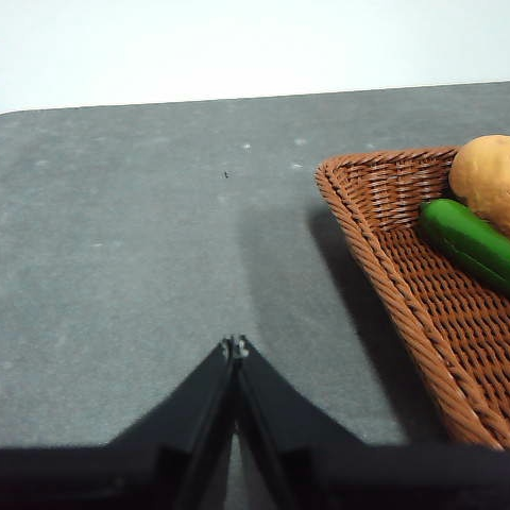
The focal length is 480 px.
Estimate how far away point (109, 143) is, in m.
0.603
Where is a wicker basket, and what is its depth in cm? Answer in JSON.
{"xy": [489, 356], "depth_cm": 26.5}
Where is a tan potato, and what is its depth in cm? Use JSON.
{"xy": [504, 175], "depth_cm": 32.2}
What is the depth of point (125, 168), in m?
0.534
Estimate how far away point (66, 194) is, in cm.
48.4
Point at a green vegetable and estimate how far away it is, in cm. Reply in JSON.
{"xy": [449, 225], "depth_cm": 33.1}
